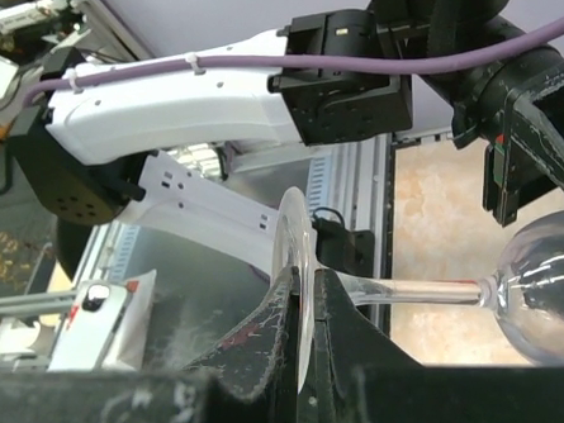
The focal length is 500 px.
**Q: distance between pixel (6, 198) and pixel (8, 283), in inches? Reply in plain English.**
approx 26 inches

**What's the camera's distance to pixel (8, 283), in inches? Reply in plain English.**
Depth: 96 inches.

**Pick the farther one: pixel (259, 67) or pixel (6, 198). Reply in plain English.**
pixel (6, 198)

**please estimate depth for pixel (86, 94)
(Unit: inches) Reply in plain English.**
About 14 inches.

